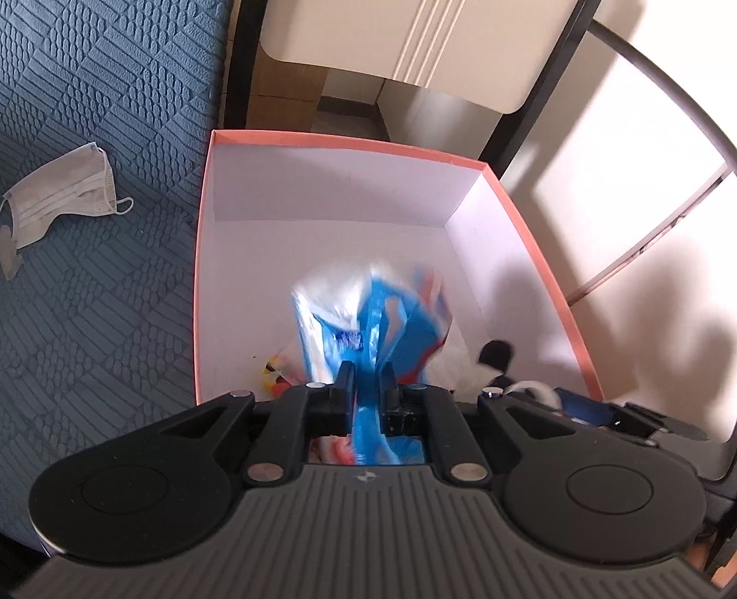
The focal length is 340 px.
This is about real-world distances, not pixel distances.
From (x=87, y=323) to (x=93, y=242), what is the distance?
98 mm

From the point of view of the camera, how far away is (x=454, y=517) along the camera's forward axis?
0.156 feet

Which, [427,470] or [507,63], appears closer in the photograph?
[427,470]

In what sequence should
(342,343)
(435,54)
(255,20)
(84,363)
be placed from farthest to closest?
1. (435,54)
2. (84,363)
3. (255,20)
4. (342,343)

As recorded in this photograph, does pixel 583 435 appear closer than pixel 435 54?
Yes

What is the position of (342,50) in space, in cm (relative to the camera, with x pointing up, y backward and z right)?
(21.6, -25.6, -2.4)

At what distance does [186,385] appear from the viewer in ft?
0.855

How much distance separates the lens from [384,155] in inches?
13.33

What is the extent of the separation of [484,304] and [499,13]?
1.090 ft

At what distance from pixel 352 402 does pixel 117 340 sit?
0.271 meters

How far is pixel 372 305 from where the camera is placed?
0.407ft

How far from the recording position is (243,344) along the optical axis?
0.978 ft

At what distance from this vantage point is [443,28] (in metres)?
0.252

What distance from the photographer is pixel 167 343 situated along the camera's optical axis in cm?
27.2

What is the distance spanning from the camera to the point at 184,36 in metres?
0.196

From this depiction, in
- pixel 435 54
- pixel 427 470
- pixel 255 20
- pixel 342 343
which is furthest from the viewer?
pixel 435 54

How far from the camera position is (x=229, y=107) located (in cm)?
26.5

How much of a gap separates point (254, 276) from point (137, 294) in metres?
0.123

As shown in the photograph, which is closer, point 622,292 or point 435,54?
point 435,54

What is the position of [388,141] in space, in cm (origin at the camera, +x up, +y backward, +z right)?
(52.9, -114.1, 6.8)

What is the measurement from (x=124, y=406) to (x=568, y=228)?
1.884 ft

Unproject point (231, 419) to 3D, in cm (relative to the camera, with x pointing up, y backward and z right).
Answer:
(-3.2, -7.7, -3.4)

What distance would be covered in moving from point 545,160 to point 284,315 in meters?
0.464
